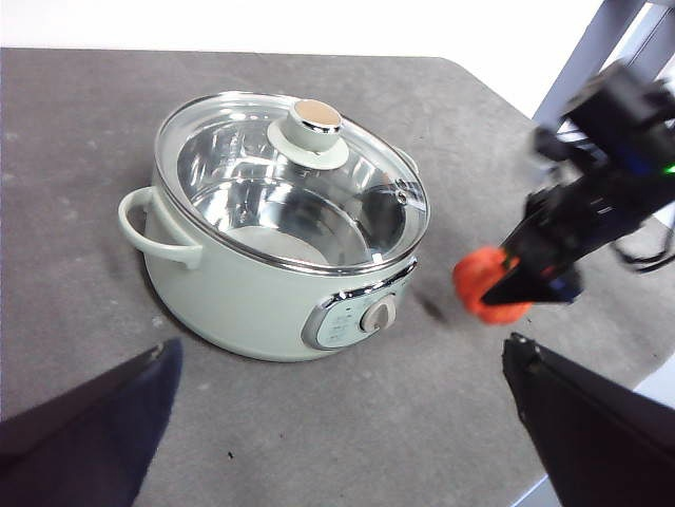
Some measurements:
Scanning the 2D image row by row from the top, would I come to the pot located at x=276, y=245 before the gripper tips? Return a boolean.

True.

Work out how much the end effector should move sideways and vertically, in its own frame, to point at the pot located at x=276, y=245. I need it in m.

Move 0.076 m left and 0.105 m down.

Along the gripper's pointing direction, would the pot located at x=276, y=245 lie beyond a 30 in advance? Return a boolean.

false

